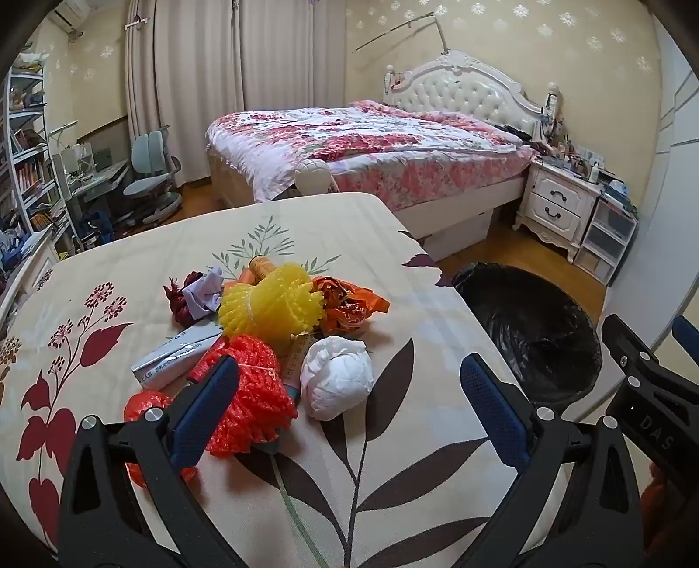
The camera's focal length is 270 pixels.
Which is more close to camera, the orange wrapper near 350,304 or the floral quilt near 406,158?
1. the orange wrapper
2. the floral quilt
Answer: 1
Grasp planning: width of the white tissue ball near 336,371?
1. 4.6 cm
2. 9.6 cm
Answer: 1
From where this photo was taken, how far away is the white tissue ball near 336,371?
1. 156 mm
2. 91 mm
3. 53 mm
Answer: 1
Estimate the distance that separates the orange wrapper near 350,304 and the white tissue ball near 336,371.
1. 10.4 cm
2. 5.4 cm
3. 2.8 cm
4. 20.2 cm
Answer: 2
